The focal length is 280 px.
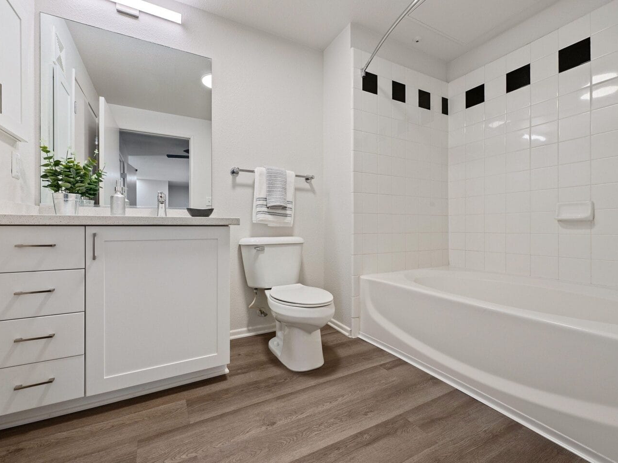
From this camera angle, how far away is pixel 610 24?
1649mm

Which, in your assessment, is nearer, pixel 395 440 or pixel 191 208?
pixel 395 440

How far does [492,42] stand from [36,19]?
9.74 feet

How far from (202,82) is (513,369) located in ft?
7.51

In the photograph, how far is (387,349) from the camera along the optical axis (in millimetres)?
1775

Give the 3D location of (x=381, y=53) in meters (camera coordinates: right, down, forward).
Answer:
(0.54, -1.34, 2.12)

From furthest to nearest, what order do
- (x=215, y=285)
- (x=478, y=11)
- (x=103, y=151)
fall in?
1. (x=478, y=11)
2. (x=103, y=151)
3. (x=215, y=285)

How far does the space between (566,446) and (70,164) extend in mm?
2355

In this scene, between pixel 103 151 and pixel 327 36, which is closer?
pixel 103 151

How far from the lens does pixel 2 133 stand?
3.59ft

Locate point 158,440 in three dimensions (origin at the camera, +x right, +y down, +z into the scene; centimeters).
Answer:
(-55, 76, 100)

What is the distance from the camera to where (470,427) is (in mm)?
1110

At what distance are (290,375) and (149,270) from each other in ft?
2.88

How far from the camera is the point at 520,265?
2.05m

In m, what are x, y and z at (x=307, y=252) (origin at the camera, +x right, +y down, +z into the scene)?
(-0.02, 0.17, 2.23)

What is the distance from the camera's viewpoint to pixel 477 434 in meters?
1.07

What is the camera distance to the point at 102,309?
1095mm

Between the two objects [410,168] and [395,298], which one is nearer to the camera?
[395,298]

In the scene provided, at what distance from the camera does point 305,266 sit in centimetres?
221

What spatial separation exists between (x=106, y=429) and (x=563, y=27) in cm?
325

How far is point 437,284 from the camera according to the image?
211 centimetres

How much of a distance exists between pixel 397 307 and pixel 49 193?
6.71 ft

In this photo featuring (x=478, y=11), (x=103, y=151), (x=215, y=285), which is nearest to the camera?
(x=215, y=285)
